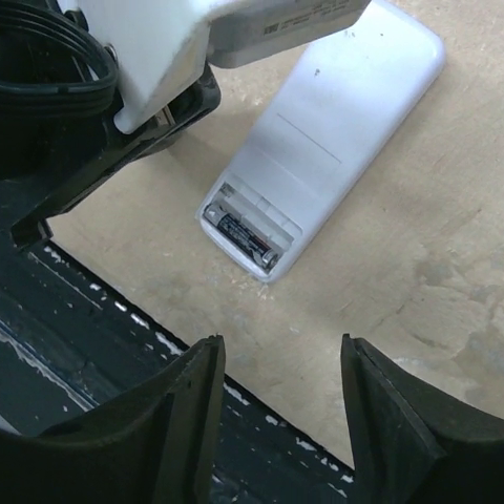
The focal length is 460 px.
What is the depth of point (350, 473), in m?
0.226
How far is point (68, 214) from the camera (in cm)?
26.9
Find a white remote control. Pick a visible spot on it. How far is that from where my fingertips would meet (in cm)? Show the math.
Where the fingertips would meet: at (282, 339), depth ≈ 14.8 cm
White remote control: at (364, 72), depth ≈ 19.4 cm
Ahead = object depth − fingertip depth = 19.4 − 14.8 = 4.6 cm
Right of the fingertips ≈ 3.4 cm
Down from the fingertips ≈ -10.5 cm
Total distance = √(ahead² + right² + down²) = √(4.6² + 3.4² + (-10.5)²) = 12.0 cm
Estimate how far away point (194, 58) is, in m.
0.104
